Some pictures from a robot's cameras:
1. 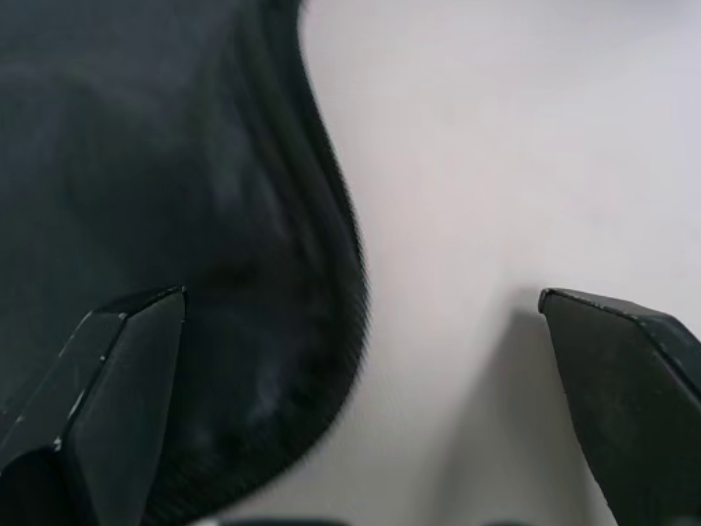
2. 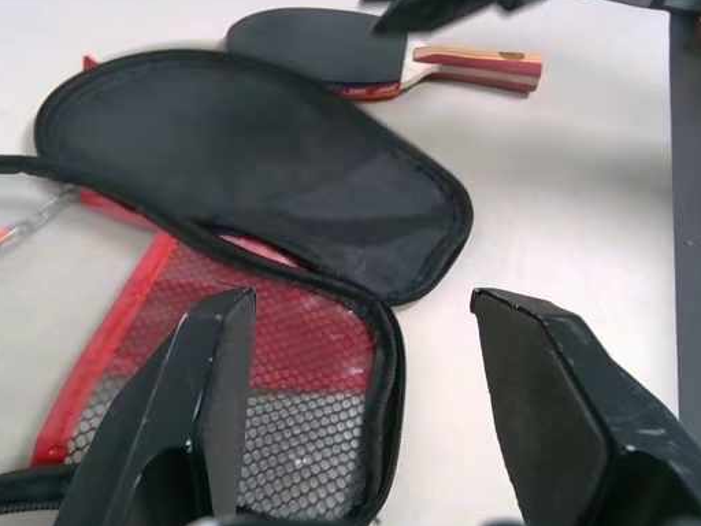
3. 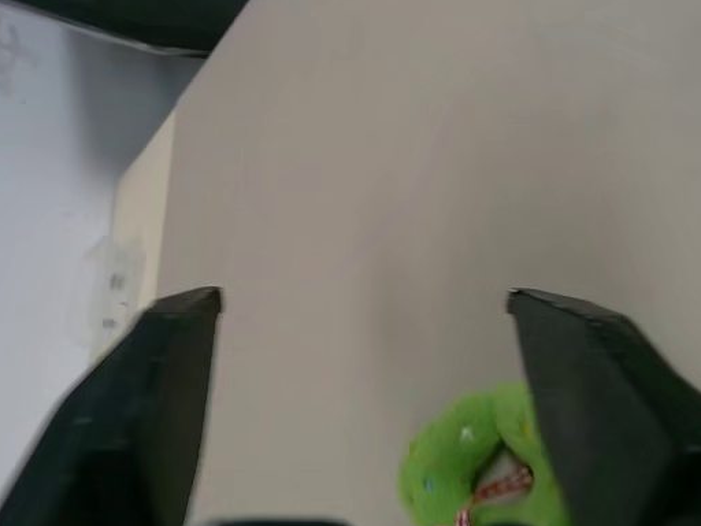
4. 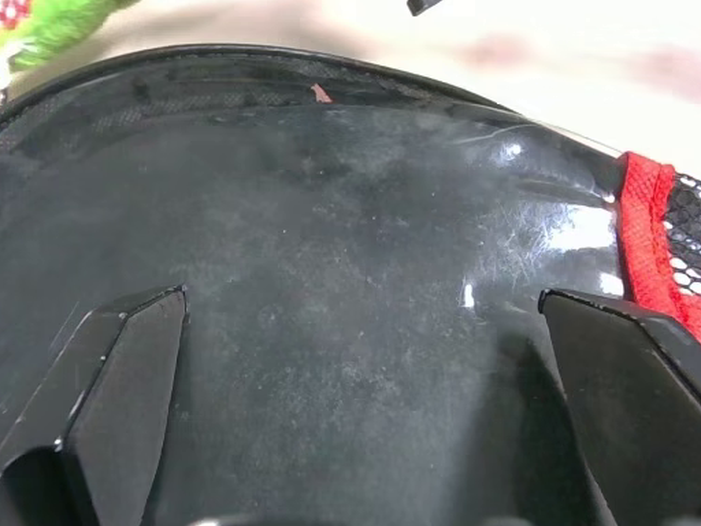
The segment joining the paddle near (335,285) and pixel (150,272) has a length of 4.0 centimeters.
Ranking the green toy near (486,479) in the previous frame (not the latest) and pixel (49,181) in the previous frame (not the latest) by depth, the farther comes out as pixel (49,181) in the previous frame (not the latest).
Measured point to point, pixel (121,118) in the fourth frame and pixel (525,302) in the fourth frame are 10.9 centimeters apart.
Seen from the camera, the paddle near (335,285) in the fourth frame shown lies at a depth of 11.7 centimeters.
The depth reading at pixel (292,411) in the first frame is 9.9 centimeters.
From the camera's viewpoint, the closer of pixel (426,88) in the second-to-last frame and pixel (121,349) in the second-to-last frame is pixel (121,349) in the second-to-last frame.
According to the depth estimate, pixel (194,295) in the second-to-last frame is 9.4 centimeters from the camera.
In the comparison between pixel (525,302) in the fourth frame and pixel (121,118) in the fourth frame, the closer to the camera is pixel (525,302) in the fourth frame.
